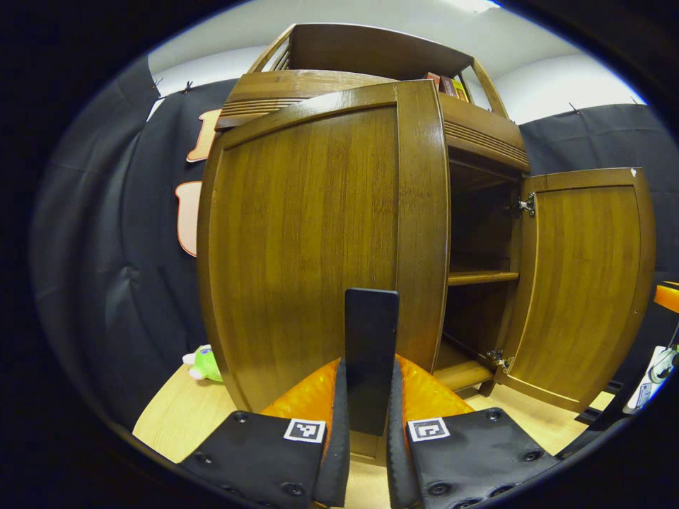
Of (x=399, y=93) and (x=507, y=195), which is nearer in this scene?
(x=399, y=93)

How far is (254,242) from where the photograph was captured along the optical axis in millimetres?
213

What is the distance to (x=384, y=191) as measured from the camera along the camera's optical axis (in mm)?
163

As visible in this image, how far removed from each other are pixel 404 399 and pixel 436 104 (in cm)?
22.8

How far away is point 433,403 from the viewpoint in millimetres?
72

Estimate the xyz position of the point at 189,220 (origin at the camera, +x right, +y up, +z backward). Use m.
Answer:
(-0.572, 0.146, -0.710)

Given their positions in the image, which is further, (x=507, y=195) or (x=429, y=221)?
(x=507, y=195)

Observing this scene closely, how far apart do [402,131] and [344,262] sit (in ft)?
0.422

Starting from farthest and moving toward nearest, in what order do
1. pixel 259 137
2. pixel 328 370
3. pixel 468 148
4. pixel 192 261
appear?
pixel 192 261 → pixel 468 148 → pixel 259 137 → pixel 328 370

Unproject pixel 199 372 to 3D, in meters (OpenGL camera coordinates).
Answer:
(-0.401, -0.362, -0.458)

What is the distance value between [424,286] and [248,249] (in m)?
0.170

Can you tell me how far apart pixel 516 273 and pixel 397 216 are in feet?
1.206

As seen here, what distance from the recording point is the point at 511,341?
0.348 m

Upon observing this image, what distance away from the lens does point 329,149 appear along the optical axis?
17.7 cm

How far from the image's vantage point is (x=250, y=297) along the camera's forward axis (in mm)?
222

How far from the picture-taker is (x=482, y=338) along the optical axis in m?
0.453

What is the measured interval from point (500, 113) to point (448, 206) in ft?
1.663

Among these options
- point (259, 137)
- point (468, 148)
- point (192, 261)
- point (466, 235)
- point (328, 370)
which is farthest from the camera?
point (192, 261)

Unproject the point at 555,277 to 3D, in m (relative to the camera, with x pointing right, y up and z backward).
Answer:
(0.379, -0.046, -0.261)

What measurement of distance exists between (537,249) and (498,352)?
0.946 feet

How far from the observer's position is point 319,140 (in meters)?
0.180

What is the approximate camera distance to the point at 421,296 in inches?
5.90

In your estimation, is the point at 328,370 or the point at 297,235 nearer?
the point at 328,370
